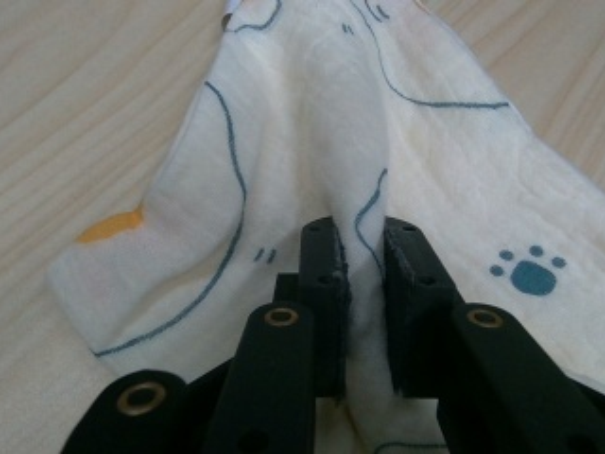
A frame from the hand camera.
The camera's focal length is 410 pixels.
Estimate the distance between the camera and the spot at pixel (106,235). [metres] Leave out the unit.
0.104
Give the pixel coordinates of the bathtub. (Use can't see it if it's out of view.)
can't see it
How far away from the viewer does the cloth near (318,142) sit, in metres? Leave out the unit. (Use can't see it if it's out of view.)
0.107
How far does the camera sit from the spot at pixel (19,379), in metres? Leave out the unit.
0.107
